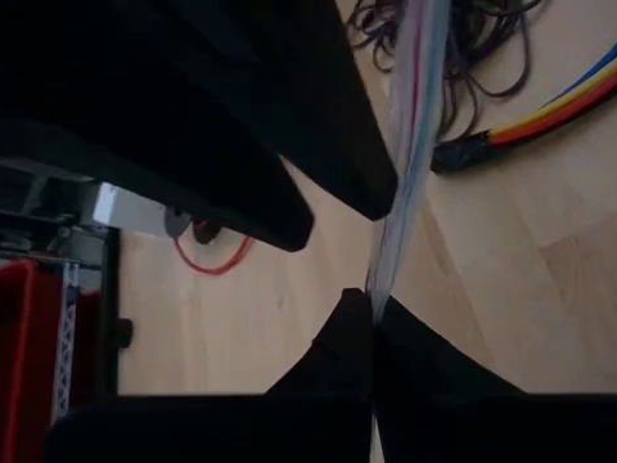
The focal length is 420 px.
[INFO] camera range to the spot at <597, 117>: 7 in
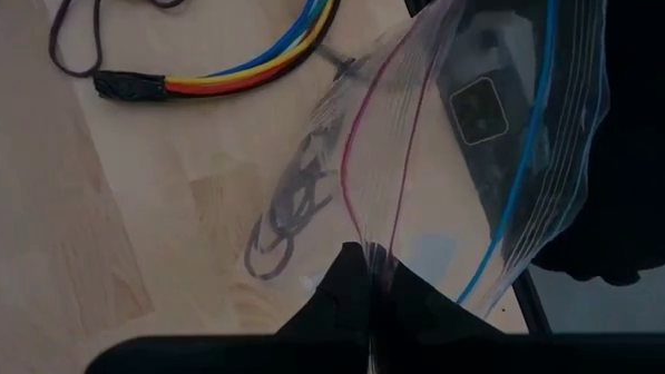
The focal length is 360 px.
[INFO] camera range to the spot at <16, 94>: 8 in
